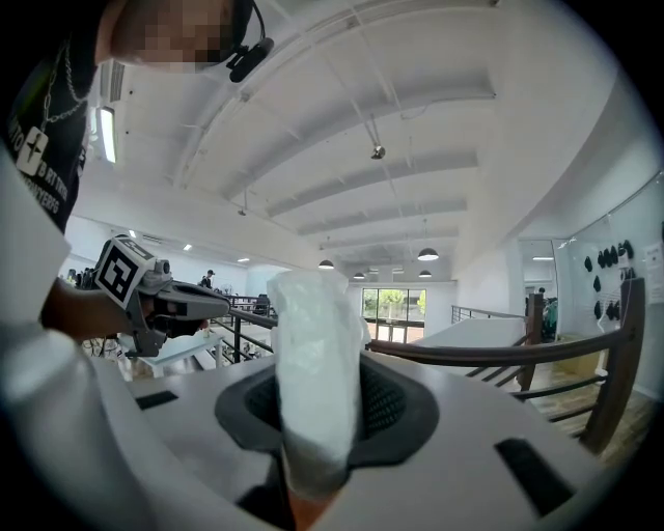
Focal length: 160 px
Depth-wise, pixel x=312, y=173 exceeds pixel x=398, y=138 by 3.2 feet.
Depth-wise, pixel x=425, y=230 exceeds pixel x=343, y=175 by 5.0 feet.
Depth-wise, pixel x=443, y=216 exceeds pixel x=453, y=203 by 1.6 feet.
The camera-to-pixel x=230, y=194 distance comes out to 10.5 feet.
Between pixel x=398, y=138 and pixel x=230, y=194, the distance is 12.3 feet.
